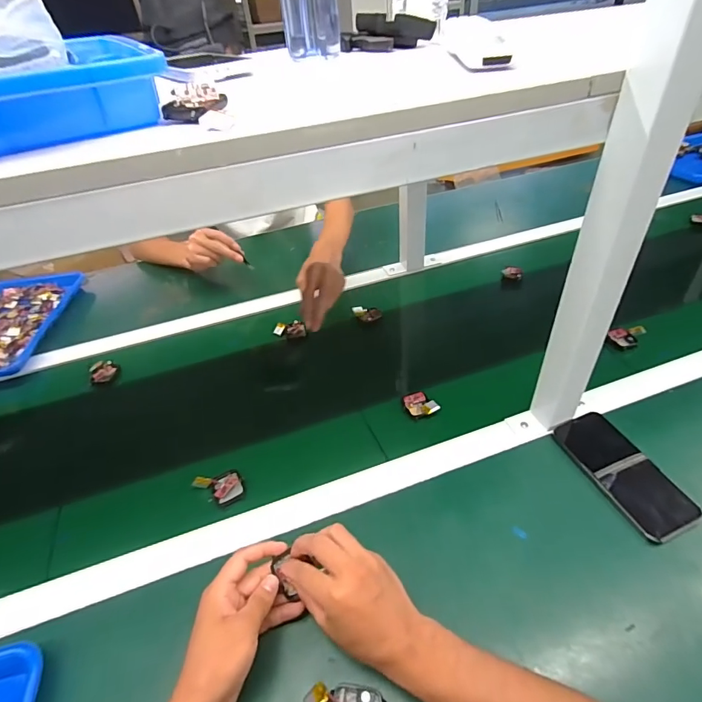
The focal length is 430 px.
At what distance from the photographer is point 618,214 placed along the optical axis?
14.68 inches

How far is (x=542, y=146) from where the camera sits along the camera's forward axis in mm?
345

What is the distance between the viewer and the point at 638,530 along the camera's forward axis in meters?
0.472

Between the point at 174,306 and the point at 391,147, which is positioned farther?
the point at 174,306

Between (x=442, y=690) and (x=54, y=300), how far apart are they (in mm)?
917

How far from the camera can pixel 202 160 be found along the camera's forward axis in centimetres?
27.2

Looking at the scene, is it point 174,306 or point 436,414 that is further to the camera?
point 174,306

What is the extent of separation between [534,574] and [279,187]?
17.63 inches

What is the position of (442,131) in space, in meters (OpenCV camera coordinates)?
(0.068, -0.164, 0.310)

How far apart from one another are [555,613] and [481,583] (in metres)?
0.072

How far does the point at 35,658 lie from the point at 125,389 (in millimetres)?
386

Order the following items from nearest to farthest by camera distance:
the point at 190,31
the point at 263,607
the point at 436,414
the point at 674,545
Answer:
the point at 263,607 → the point at 674,545 → the point at 436,414 → the point at 190,31

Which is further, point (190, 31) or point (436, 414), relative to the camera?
point (190, 31)

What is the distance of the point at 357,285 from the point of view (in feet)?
2.976

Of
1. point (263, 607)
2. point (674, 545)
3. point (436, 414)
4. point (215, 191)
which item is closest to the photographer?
point (215, 191)

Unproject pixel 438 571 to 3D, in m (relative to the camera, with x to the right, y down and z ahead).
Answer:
(0.092, 0.229, 0.467)

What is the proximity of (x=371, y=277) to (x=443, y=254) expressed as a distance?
0.161 metres

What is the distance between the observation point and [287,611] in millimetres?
432

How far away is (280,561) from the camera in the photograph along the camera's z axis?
1.433 ft

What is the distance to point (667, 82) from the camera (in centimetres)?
30.0

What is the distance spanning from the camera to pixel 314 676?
1.344ft

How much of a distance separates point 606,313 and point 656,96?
0.211 metres

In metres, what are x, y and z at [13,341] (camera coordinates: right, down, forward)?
(-0.597, -0.019, 0.765)
